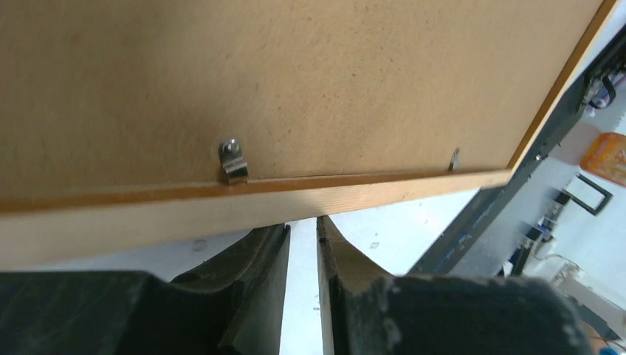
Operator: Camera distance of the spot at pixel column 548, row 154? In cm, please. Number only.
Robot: 44.9
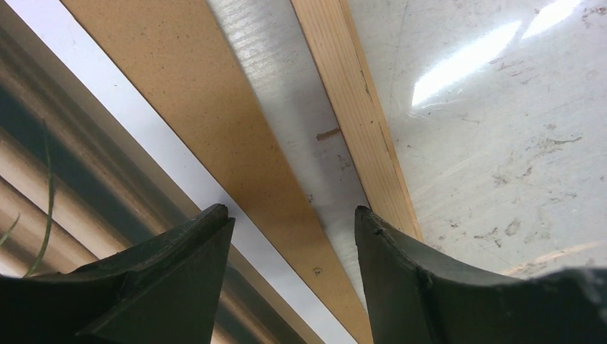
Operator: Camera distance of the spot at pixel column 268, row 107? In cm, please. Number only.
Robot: 13.5
